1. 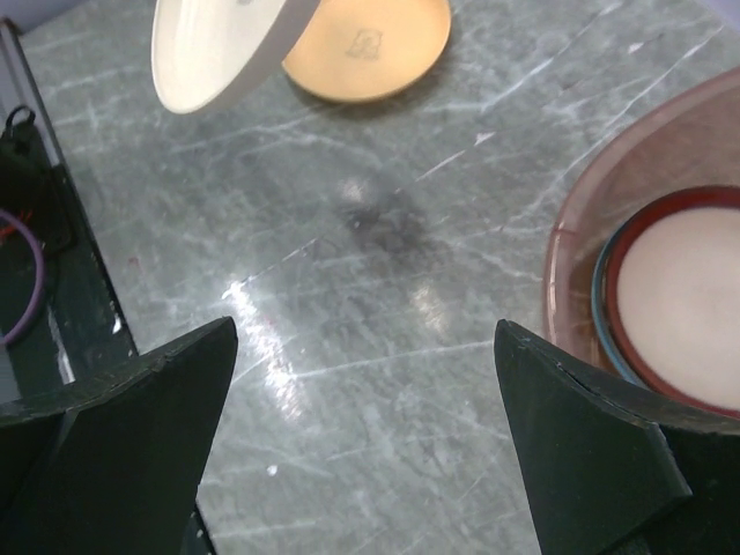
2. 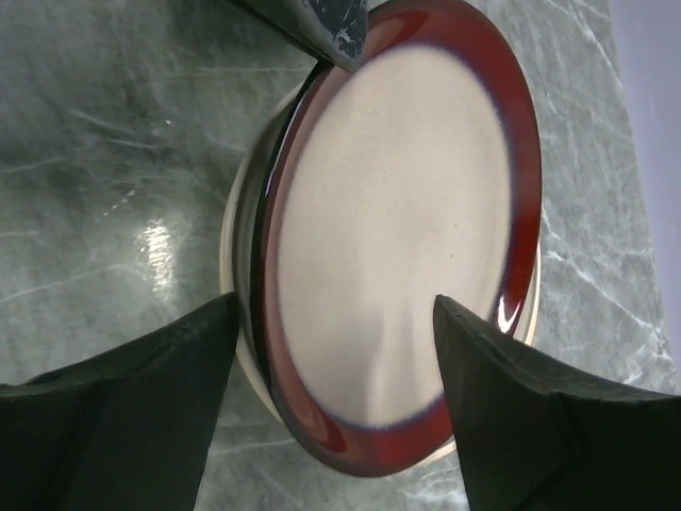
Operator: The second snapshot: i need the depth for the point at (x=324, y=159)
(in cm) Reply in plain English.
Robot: The point at (x=324, y=159) has a depth from the camera of 15.0 centimetres.
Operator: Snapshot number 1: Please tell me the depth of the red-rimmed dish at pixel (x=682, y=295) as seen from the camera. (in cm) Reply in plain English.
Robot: The estimated depth of the red-rimmed dish at pixel (x=682, y=295) from the camera is 36.7 centimetres.
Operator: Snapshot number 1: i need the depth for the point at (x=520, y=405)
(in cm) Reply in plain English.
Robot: The depth of the point at (x=520, y=405) is 12.4 centimetres.
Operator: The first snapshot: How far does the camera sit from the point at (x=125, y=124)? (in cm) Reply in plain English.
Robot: By my estimate, the point at (x=125, y=124) is 55.0 centimetres from the camera.
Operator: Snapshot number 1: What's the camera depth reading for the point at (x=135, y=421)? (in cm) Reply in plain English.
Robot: The distance from the camera to the point at (x=135, y=421) comes out to 9.1 centimetres.
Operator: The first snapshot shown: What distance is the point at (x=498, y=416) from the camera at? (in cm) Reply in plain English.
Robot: The distance from the camera to the point at (x=498, y=416) is 39.2 centimetres.
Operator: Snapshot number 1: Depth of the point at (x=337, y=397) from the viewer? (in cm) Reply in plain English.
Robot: The distance between the lens and the point at (x=337, y=397) is 41.5 centimetres.
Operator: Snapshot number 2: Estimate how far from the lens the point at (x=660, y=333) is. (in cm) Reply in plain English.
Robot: The distance from the camera to the point at (x=660, y=333) is 39.3 centimetres.
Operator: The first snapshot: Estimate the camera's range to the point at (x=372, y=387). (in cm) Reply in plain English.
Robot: The camera sees the point at (x=372, y=387) at a depth of 41.4 centimetres.
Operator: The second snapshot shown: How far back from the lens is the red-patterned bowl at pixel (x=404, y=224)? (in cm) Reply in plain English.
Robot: By my estimate, the red-patterned bowl at pixel (x=404, y=224) is 18.9 centimetres from the camera.
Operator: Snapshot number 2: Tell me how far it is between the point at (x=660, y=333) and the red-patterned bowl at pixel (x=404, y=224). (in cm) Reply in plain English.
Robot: Measured in 3D, the distance from the point at (x=660, y=333) to the red-patterned bowl at pixel (x=404, y=224) is 35.0 centimetres.
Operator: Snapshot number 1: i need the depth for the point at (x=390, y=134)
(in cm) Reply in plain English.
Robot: The depth of the point at (x=390, y=134) is 49.4 centimetres.
